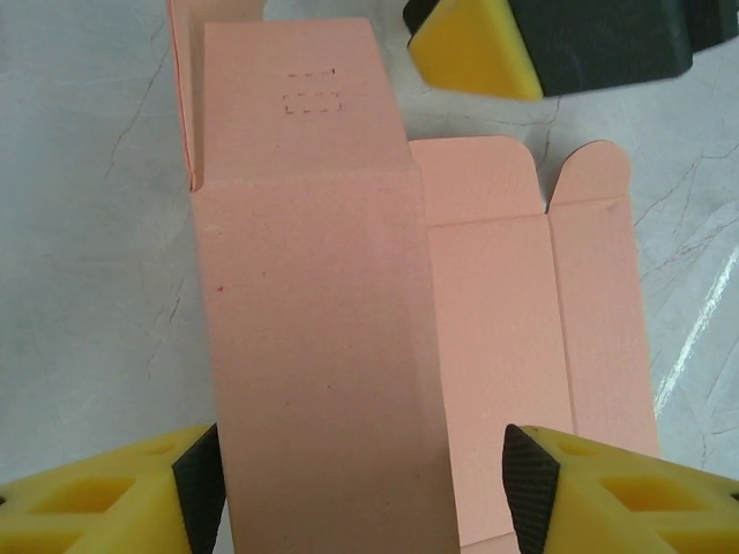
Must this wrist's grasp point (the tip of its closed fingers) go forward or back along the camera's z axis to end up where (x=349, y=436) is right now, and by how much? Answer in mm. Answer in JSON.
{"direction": "back", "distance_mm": 18}

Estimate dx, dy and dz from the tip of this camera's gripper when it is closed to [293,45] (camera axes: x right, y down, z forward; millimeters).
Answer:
(-15, -84, 2)

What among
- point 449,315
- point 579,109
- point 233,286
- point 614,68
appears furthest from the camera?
point 579,109

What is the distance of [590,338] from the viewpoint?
20.6 cm

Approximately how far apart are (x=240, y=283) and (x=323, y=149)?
0.027 meters

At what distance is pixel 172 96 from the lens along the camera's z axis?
171mm

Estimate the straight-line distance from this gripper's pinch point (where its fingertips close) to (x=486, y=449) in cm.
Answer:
12.0

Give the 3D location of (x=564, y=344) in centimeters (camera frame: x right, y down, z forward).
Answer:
(9.0, 3.0, 20.3)

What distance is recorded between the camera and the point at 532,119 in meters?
0.206

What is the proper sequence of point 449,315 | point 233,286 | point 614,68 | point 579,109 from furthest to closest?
point 579,109, point 449,315, point 614,68, point 233,286

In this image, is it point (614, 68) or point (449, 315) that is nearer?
point (614, 68)

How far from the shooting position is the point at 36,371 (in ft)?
0.523

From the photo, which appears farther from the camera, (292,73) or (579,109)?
(579,109)

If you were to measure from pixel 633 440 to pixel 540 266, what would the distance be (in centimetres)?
9.5

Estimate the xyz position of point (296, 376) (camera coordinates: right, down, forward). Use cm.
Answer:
(-1.1, 1.6, 7.3)

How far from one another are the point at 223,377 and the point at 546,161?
0.186m

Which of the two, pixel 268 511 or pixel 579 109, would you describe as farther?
pixel 579 109

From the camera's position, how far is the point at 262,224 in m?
0.073

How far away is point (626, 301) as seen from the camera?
8.33 inches

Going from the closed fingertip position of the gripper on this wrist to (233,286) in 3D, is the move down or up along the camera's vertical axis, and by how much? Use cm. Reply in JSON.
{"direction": "up", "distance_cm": 3.4}

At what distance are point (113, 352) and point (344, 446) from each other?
127mm

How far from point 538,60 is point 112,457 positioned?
12.6 centimetres

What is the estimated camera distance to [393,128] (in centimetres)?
8.2

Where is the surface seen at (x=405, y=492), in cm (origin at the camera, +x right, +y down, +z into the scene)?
(0.7, 3.6, 7.7)

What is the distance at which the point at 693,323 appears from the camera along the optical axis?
225mm

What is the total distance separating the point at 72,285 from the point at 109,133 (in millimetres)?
57

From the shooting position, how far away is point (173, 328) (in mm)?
170
